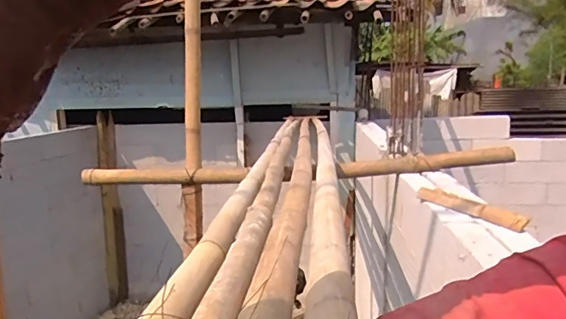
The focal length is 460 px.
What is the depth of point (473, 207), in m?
1.119
